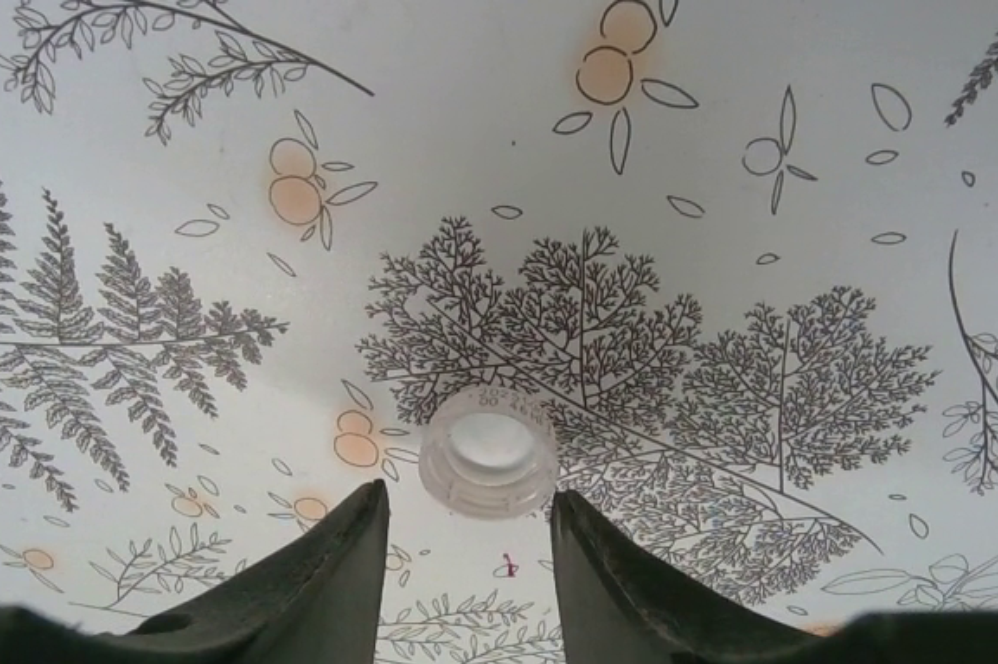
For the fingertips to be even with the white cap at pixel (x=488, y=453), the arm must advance 1.3 cm.
